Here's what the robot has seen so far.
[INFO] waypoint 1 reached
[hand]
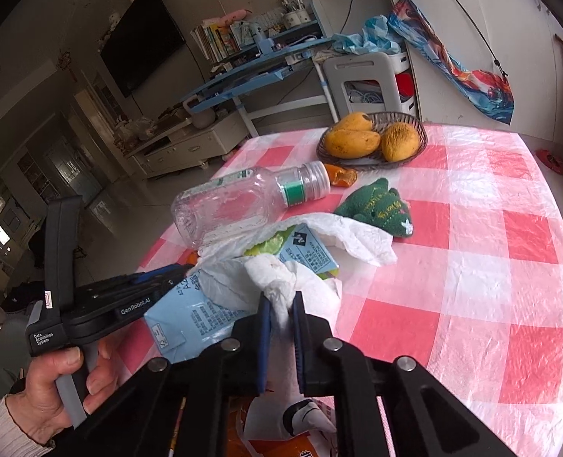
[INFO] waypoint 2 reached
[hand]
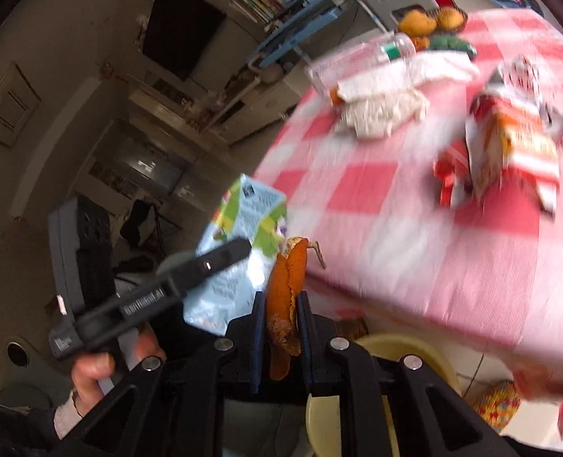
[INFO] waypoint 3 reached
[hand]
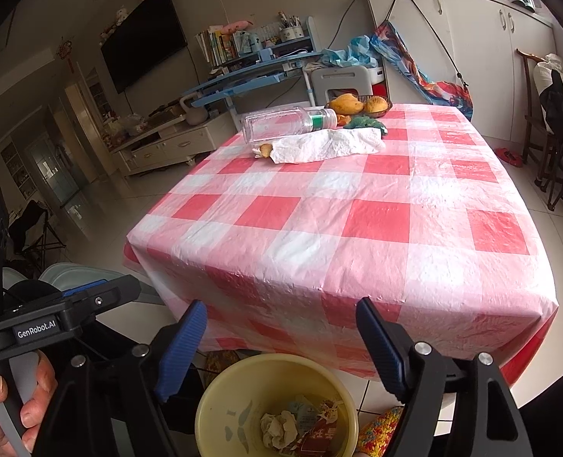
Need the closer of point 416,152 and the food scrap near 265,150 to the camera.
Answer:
Point 416,152.
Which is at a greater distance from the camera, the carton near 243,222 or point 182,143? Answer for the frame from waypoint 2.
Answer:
Point 182,143.
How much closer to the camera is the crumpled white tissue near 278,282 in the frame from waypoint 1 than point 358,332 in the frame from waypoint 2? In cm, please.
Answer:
37 centimetres.
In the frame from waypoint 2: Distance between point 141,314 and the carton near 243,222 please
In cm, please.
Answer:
11 centimetres.
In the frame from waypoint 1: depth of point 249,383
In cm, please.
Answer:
6 centimetres.
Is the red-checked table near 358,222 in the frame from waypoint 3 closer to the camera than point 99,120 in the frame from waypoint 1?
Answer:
Yes.
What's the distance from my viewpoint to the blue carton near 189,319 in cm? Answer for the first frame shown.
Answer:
12 centimetres.
